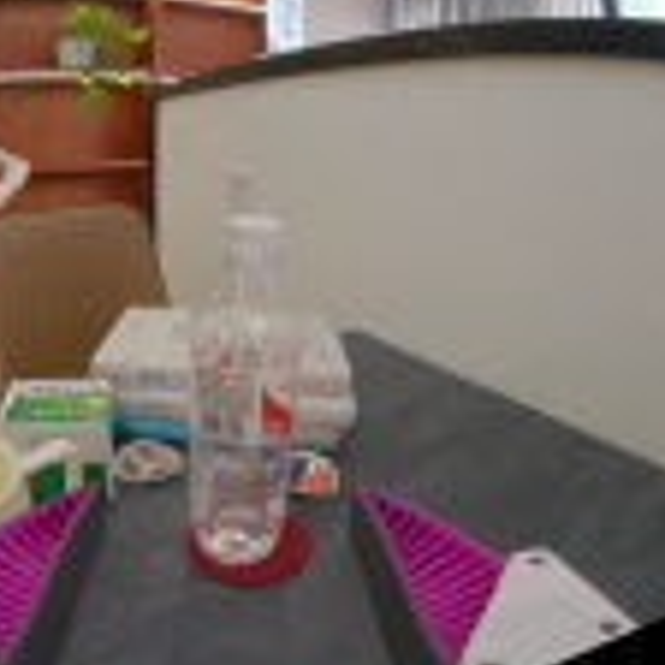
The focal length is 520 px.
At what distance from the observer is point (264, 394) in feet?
0.90

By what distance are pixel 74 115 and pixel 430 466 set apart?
230.8cm

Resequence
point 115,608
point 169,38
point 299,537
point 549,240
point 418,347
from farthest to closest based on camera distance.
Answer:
point 169,38 > point 418,347 > point 549,240 > point 299,537 > point 115,608

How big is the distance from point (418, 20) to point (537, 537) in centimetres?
298.7

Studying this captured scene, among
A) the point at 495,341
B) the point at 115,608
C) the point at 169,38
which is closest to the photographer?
the point at 115,608

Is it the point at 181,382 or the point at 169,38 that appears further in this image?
the point at 169,38

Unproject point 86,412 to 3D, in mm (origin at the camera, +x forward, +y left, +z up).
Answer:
(343, 175, -61)

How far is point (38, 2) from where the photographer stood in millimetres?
1735

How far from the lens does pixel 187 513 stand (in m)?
0.37

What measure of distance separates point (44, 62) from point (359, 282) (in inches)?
81.01

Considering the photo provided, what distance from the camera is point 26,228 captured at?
0.87m

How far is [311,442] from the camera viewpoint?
0.45 metres

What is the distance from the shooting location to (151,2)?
1947 mm

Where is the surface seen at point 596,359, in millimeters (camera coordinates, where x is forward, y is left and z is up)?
(499, -284, -33)

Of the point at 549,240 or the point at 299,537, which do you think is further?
the point at 549,240

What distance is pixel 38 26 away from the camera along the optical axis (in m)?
1.78

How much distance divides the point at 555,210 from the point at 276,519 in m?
0.41

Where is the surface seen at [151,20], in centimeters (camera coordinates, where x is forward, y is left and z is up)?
(199.4, 78.2, 145.2)

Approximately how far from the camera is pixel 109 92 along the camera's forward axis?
2104 mm

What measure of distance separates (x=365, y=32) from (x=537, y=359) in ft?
9.10

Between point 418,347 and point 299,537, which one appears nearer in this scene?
point 299,537

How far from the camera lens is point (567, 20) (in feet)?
1.38

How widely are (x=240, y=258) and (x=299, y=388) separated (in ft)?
0.68
